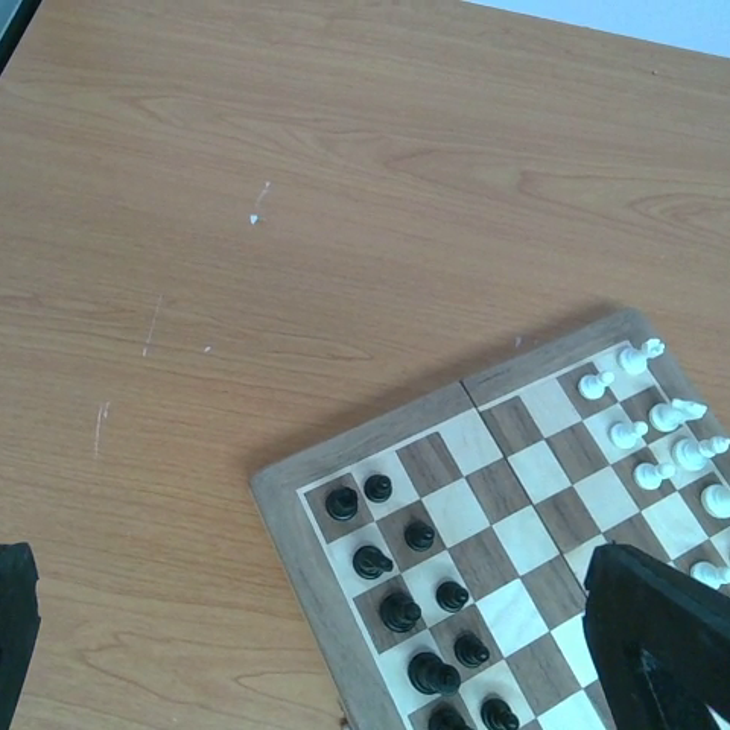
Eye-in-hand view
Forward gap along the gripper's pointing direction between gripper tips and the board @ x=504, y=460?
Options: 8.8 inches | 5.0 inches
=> 8.8 inches
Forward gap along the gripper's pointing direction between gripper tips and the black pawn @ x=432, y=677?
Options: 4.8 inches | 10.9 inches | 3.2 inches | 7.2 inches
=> 4.8 inches
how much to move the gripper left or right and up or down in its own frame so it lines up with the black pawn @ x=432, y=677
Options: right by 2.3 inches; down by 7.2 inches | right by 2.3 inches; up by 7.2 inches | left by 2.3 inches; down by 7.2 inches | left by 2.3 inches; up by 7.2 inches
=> right by 2.3 inches; down by 7.2 inches
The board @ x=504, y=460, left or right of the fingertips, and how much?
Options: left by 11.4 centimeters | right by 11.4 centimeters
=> right by 11.4 centimeters
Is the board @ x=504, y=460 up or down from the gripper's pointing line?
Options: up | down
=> down
